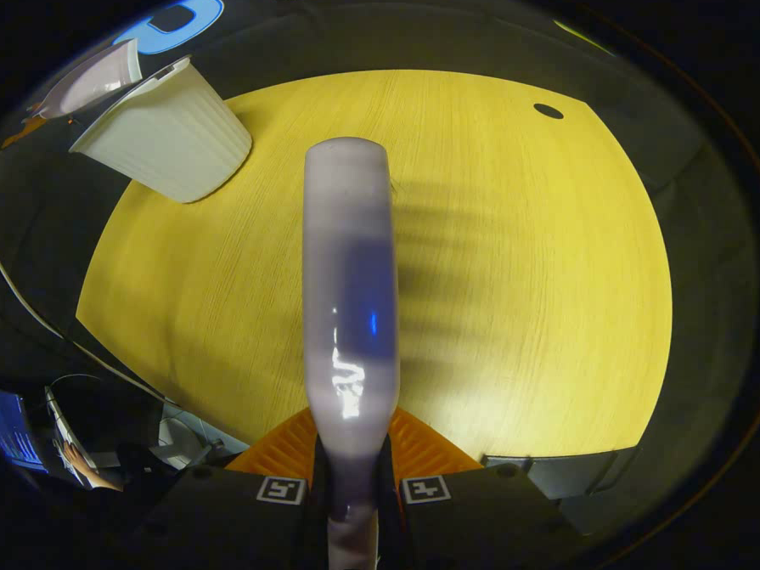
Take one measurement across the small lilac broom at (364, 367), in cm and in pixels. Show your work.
Real span: about 3.3 cm
Edge pixels: (305, 369), (398, 366)
Span in the image = sqrt((398 - 305)^2 + (369 - 366)^2) = 93 px
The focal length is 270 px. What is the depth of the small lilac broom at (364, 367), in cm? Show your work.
Distance = focal length * real span / span in the image = 270 * 3.3 / 93 = 9.6 cm
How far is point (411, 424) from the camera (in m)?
0.110
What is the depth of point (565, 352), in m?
0.170
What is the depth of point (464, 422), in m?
0.183
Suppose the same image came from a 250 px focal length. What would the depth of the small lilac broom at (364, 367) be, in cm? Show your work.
Distance = focal length * real span / span in the image = 250 * 3.3 / 93 = 8.9 cm
